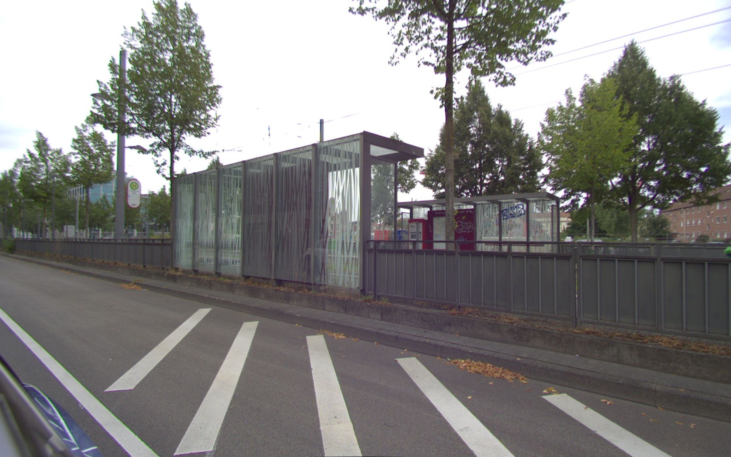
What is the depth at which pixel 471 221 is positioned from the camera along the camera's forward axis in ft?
58.6

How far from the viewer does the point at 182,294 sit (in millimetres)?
8821

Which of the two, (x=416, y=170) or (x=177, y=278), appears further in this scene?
(x=416, y=170)

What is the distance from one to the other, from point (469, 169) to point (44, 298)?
25.3 m

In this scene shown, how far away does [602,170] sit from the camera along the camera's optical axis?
47.0 feet

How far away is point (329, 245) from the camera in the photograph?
7195 millimetres

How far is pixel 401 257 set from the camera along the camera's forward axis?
5.72 metres

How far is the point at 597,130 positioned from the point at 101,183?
71.4 feet

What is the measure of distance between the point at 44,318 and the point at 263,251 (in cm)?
401

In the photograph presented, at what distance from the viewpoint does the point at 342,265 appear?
658 centimetres

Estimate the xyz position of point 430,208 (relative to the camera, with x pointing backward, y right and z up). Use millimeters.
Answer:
(-19524, 3616, 913)

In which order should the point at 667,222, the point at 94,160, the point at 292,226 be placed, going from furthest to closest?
the point at 667,222 → the point at 94,160 → the point at 292,226

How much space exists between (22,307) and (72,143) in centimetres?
1378

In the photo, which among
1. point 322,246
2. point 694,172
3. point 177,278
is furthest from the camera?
point 694,172

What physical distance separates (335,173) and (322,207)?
0.65 m

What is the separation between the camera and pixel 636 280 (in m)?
3.82

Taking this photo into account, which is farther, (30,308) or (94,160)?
(94,160)

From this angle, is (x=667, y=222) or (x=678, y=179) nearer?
(x=678, y=179)

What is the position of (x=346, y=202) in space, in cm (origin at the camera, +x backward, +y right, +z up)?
(-656, -23, 42)

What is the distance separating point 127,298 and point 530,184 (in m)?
24.8

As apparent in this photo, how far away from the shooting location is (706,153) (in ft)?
64.6

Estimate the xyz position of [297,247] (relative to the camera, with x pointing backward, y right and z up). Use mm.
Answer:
(-7440, -1214, -380)

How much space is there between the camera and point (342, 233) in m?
6.57
